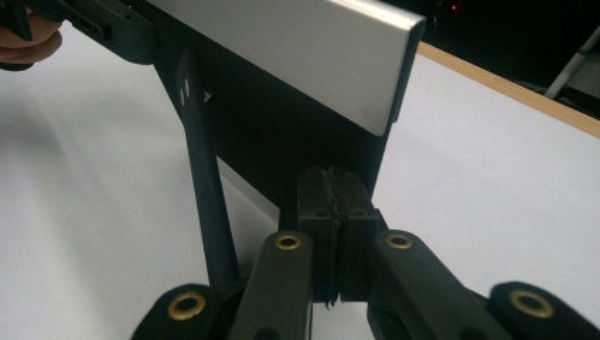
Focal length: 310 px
panel pixel:
<304, 43>
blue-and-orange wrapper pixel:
no blue-and-orange wrapper visible
